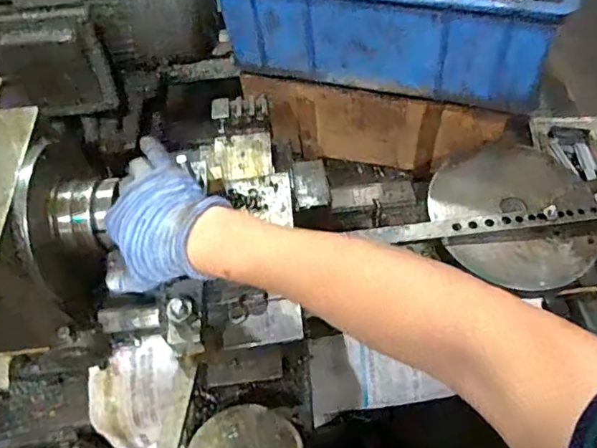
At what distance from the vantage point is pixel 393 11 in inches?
20.73

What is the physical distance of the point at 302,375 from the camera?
499 millimetres

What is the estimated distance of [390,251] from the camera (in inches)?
13.08

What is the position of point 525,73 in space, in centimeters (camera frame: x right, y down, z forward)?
(25.7, -17.0, 55.4)

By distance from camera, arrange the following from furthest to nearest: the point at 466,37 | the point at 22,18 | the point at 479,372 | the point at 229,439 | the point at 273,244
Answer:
the point at 22,18
the point at 466,37
the point at 229,439
the point at 273,244
the point at 479,372

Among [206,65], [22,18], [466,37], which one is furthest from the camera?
[206,65]

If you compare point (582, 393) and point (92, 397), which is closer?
point (582, 393)

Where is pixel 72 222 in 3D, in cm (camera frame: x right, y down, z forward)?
(-20.1, -0.4, 48.6)

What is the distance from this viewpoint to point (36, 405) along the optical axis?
677 mm

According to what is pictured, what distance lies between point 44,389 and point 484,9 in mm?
669

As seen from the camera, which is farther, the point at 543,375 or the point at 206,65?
the point at 206,65

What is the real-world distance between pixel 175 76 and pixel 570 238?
2.316 feet

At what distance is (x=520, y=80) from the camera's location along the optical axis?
1.854 ft

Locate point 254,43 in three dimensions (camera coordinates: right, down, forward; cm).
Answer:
(-5.3, -22.5, 63.0)

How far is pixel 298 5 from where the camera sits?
0.560m

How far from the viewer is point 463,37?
53.3cm

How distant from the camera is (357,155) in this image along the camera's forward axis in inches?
30.11

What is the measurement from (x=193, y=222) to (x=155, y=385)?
0.310 meters

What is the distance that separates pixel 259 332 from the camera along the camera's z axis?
18.76 inches

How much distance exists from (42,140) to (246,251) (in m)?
0.241

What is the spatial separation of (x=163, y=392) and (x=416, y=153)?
0.447 m

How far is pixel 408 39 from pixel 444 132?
0.543 ft

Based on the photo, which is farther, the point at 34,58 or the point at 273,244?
the point at 34,58
